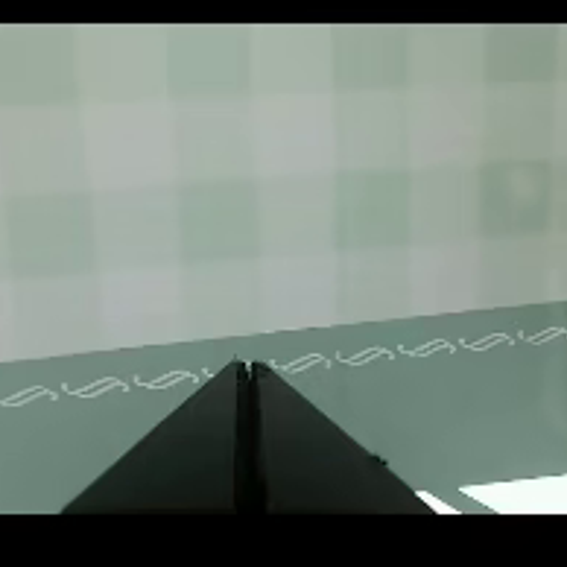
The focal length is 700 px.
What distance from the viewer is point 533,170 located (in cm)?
37.2

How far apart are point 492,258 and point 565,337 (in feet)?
0.221

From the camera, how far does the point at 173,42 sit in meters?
0.317

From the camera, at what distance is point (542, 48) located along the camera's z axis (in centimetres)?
35.8

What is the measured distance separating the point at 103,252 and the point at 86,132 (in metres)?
0.056

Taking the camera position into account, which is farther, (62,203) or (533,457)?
(533,457)

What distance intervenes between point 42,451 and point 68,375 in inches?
1.62

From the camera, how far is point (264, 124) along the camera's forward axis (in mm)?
334

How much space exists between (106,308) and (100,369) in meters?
0.031

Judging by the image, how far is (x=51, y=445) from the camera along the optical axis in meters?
0.343

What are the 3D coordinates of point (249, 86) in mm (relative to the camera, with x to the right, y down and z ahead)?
(-16, -93, 329)

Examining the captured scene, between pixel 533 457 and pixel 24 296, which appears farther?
pixel 533 457

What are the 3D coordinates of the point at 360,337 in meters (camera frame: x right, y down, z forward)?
(0.041, 0.028, 0.370)

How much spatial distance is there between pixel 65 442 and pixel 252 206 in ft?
0.489

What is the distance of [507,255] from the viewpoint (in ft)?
1.243

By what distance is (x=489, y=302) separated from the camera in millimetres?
383

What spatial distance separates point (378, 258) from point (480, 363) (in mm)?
87

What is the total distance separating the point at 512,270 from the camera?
0.382 m

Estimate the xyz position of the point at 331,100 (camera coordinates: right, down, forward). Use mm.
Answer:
(23, -88, 340)

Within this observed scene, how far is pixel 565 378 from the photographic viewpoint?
40.4 centimetres
